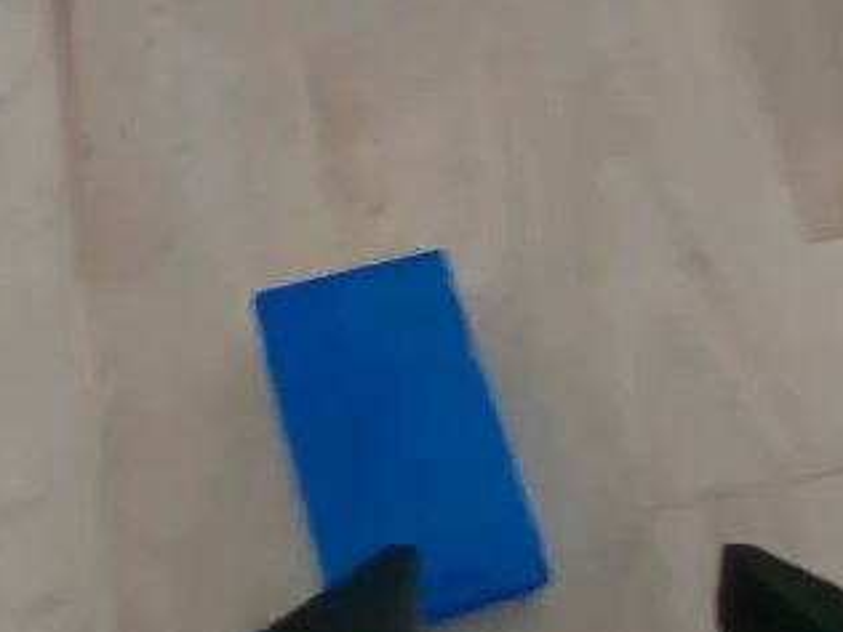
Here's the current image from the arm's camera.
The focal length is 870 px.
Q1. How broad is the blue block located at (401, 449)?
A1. Roughly 3.4 cm

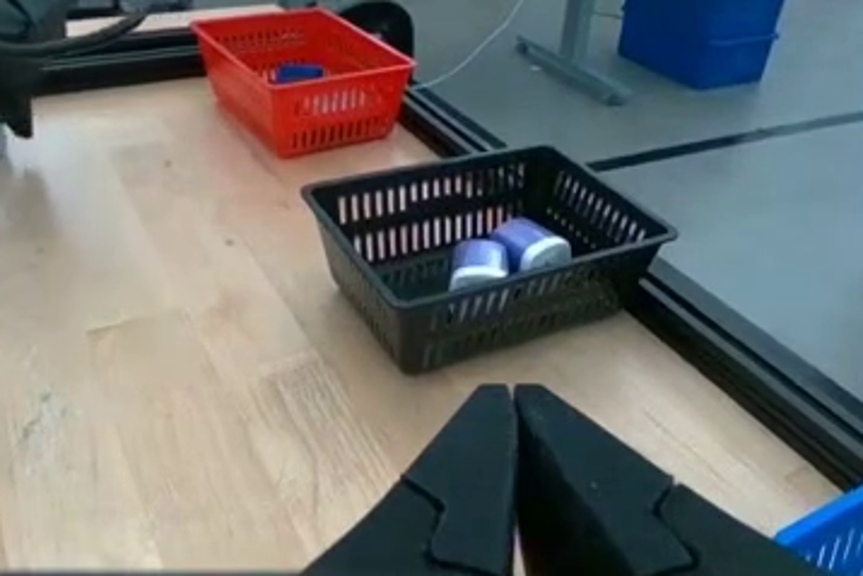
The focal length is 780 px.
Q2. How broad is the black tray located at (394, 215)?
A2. Roughly 15.3 cm

